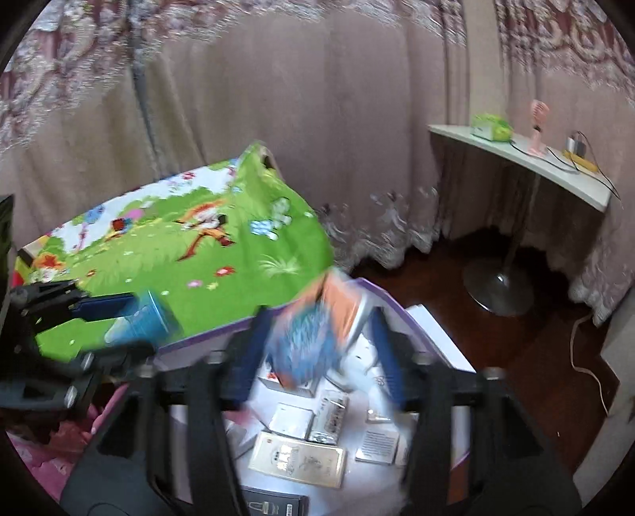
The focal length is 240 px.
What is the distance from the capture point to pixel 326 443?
0.713 ft

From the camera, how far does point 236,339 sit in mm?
90

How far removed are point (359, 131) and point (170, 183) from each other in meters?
0.643

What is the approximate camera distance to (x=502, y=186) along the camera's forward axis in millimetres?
1102

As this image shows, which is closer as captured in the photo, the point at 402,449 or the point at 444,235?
the point at 402,449

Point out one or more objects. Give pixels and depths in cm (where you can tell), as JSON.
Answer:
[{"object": "bin", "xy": [397, 314], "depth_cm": 26.5}, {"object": "blurred orange-and-blue box", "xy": [318, 337]}]

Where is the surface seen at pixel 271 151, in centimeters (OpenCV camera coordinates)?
(-15.9, -30.7, 73.4)

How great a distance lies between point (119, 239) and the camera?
0.507 m

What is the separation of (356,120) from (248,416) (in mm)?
799

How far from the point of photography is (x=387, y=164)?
2.662 ft

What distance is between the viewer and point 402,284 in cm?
110.0

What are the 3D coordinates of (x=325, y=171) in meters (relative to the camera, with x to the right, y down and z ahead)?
(0.015, -0.253, 0.789)

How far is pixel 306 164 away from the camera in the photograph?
76.0 centimetres

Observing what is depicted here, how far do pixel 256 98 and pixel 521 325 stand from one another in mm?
1391

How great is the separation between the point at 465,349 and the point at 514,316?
34.1cm

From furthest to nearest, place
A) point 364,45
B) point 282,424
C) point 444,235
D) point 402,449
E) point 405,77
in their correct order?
point 444,235 > point 405,77 > point 364,45 > point 282,424 > point 402,449

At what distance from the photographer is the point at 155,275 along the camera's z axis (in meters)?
0.367

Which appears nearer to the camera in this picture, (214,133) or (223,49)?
(223,49)
